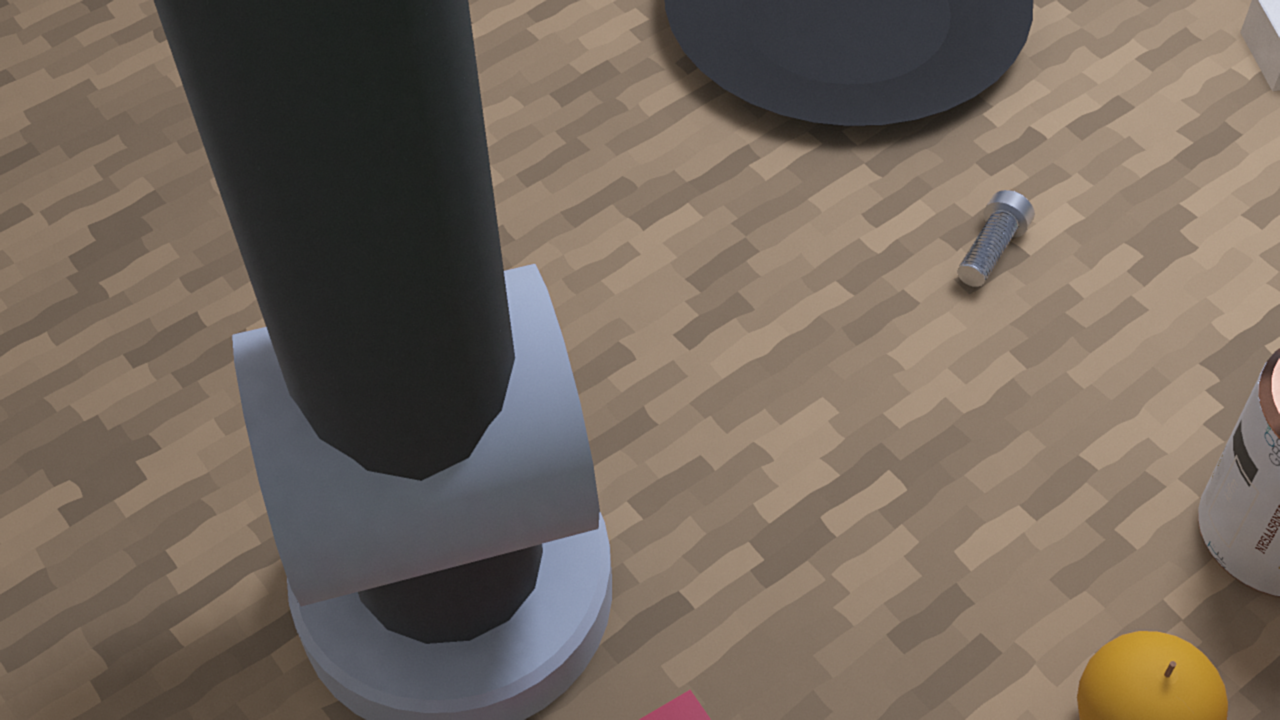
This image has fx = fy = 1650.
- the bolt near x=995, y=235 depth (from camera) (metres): 0.858
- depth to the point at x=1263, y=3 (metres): 0.938
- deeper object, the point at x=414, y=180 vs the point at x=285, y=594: point at x=285, y=594
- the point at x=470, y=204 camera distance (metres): 0.505
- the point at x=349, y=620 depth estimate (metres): 0.717
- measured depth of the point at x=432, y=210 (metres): 0.489
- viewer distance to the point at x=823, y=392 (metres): 0.825
